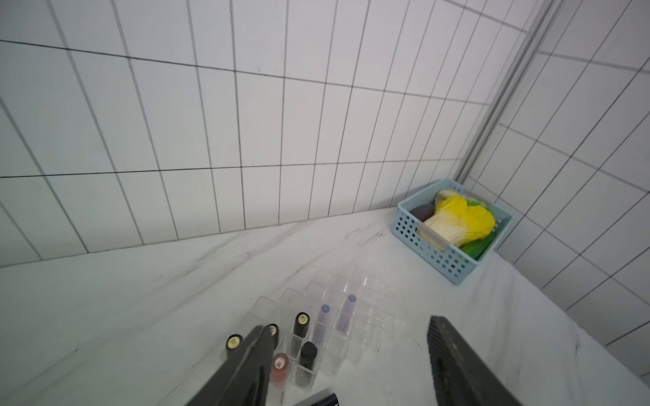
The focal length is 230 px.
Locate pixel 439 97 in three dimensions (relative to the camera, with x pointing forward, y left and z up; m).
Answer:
(0.563, -0.253, 0.245)

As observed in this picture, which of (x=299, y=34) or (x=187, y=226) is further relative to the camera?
(x=187, y=226)

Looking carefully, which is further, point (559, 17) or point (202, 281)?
point (559, 17)

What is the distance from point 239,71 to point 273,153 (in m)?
0.145

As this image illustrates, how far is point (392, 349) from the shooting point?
0.366 meters

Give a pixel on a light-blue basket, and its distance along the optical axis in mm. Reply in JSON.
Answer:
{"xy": [436, 257], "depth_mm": 498}

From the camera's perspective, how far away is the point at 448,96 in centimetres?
57.4

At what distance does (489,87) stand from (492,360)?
1.991ft

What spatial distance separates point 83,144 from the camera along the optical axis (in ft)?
1.094

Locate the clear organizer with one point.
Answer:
[380, 309]

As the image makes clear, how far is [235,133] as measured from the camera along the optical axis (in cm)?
41.2

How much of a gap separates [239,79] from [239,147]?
111 mm

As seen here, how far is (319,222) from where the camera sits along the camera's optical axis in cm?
55.7

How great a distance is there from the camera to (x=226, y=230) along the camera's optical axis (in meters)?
0.511

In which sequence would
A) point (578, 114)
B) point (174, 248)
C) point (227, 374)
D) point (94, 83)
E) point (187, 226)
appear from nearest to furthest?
point (227, 374) → point (94, 83) → point (174, 248) → point (187, 226) → point (578, 114)

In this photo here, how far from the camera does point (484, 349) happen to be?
0.398m

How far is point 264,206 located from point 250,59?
0.275 metres

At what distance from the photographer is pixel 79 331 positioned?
304 millimetres

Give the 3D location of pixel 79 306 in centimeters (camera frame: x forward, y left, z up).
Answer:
(32.6, 36.7, -13.7)
